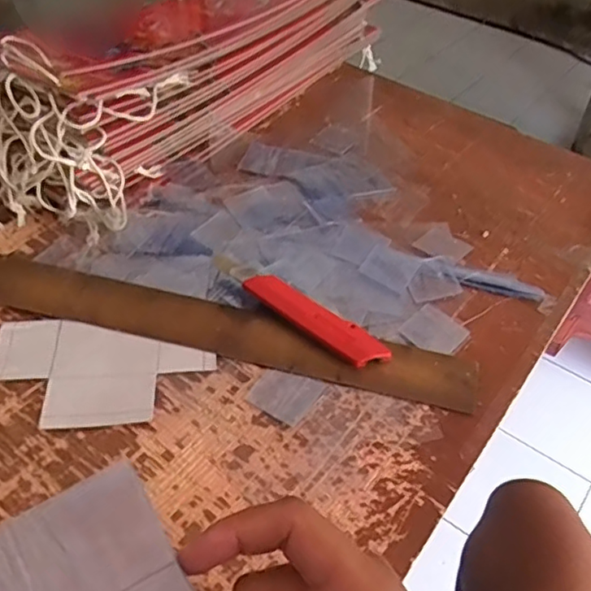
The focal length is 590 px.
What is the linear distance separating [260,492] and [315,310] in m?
0.154

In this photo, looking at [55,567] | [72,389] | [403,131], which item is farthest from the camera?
[403,131]

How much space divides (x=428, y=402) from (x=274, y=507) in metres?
0.250

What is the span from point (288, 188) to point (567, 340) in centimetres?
129.1

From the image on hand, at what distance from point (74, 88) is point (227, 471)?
34.3cm

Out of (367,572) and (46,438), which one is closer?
(367,572)

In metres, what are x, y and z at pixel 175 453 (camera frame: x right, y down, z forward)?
(-0.086, 0.113, 0.420)

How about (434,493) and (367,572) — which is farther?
(434,493)

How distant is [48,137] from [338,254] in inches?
10.81

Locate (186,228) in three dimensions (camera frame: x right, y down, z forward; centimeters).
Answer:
(-10.3, -6.4, 57.1)

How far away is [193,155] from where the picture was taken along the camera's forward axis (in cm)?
66.0

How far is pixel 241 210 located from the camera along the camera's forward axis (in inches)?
23.00

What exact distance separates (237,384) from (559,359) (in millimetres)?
1413

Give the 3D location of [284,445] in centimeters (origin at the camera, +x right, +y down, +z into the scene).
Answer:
(-0.7, 11.1, 42.7)

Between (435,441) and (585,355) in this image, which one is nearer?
(435,441)

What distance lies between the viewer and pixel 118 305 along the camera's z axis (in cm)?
50.0

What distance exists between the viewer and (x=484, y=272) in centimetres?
55.1

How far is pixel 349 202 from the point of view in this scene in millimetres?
609

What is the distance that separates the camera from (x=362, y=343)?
1.543 feet

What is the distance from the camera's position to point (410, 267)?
21.68 inches

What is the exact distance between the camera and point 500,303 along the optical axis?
53.1 cm

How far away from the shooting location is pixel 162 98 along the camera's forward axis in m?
0.595

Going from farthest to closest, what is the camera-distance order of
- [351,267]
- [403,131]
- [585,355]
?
[585,355]
[403,131]
[351,267]
